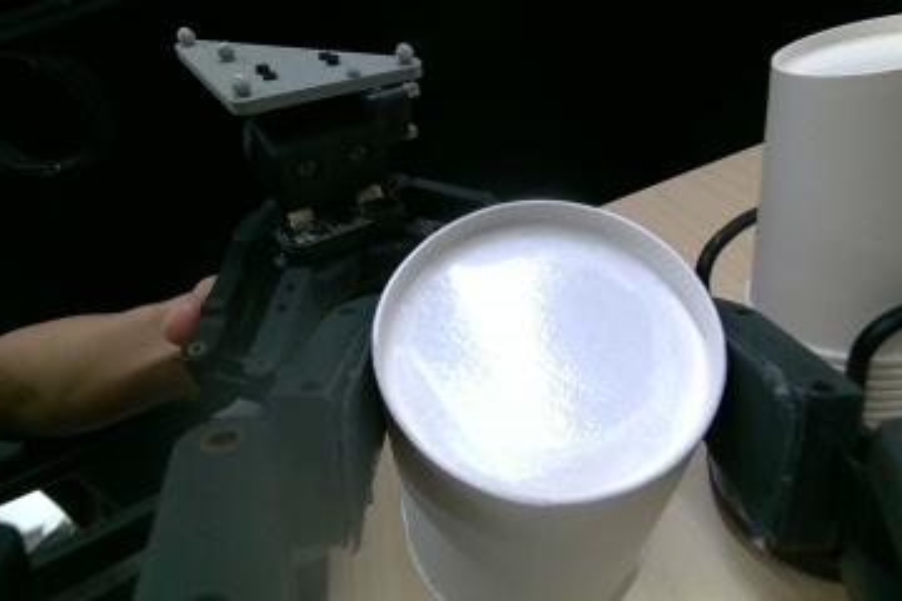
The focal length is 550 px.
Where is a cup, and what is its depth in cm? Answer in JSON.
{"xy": [552, 354], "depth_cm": 8.3}
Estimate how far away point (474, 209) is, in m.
0.215
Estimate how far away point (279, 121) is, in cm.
17.8
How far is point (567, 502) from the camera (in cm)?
6.8
